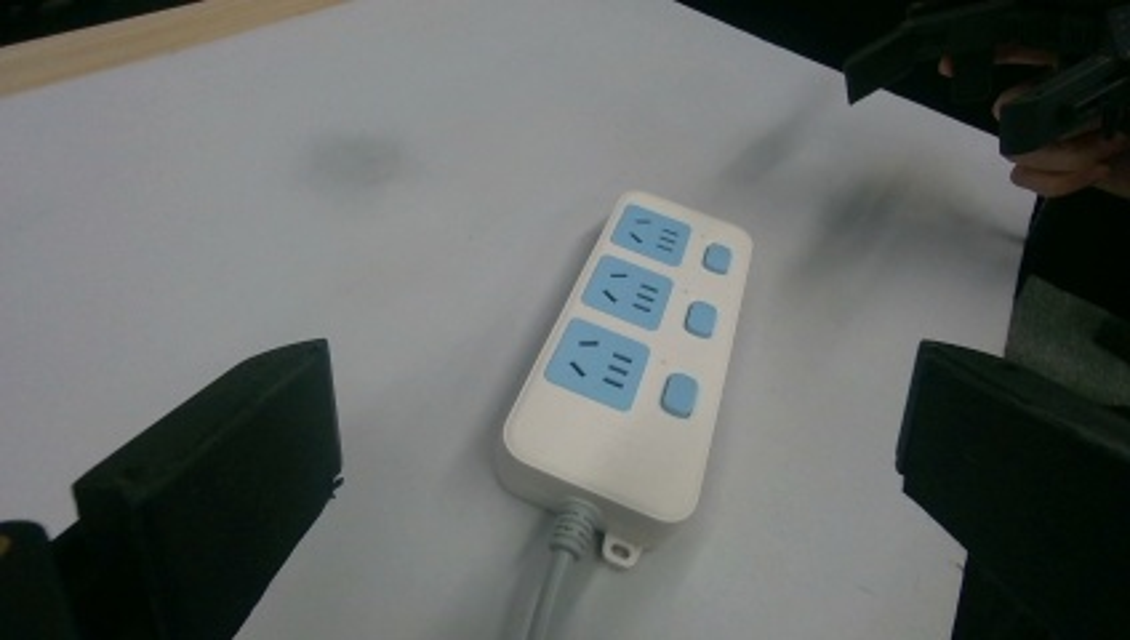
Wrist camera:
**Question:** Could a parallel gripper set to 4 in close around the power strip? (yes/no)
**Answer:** yes

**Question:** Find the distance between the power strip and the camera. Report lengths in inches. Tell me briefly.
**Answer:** Depth: 9 in.

